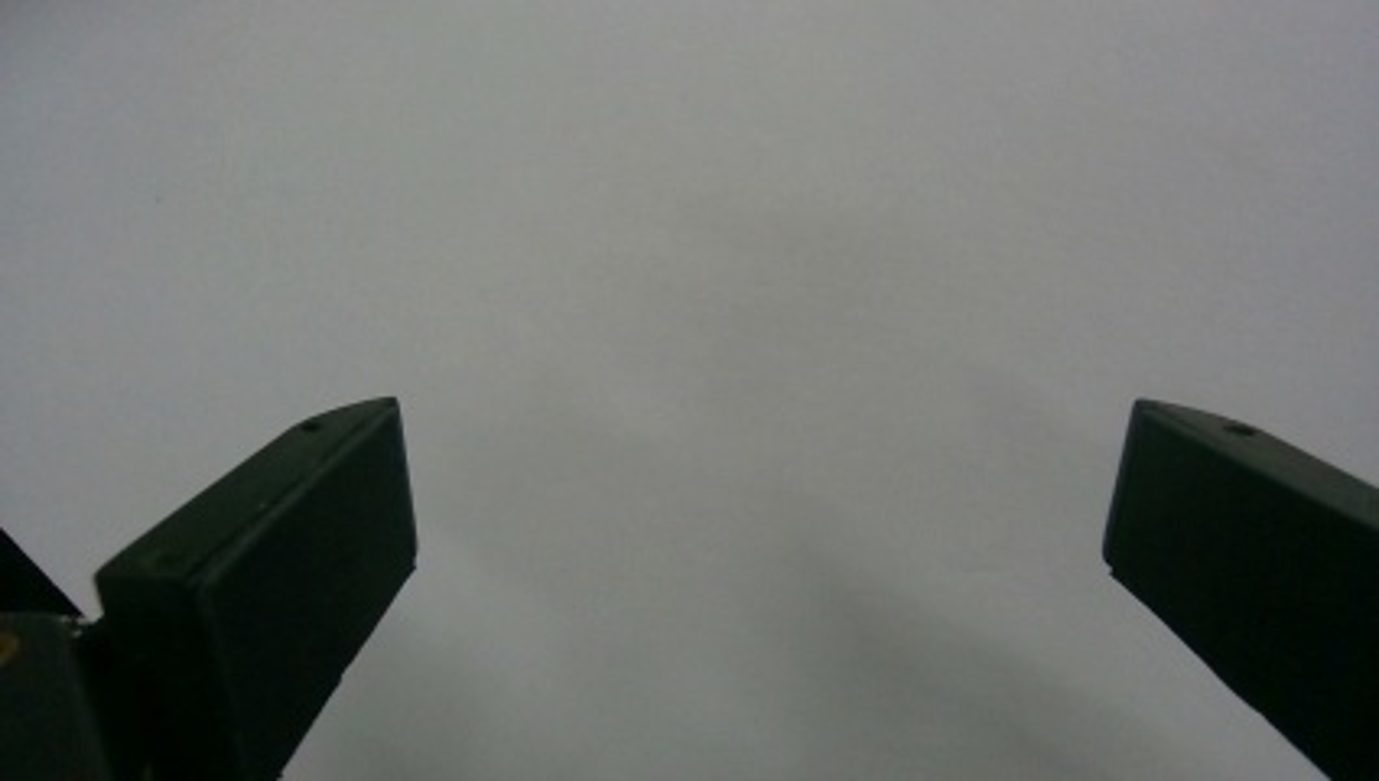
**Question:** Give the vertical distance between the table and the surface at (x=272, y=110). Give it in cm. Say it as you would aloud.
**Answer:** zero centimetres

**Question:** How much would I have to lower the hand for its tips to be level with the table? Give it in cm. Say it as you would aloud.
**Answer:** five centimetres

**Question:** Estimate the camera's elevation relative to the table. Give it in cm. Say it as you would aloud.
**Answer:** fifteen centimetres

